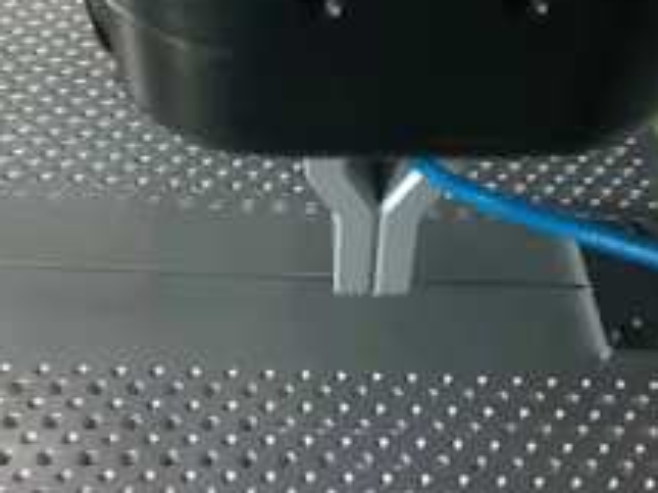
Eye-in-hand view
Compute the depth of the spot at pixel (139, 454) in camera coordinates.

approximately 468 mm

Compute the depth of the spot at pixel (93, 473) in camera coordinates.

approximately 458 mm

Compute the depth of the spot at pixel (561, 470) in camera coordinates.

approximately 494 mm

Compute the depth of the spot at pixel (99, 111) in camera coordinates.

approximately 621 mm

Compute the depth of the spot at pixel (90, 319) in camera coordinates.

approximately 514 mm

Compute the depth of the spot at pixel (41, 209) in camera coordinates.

approximately 560 mm

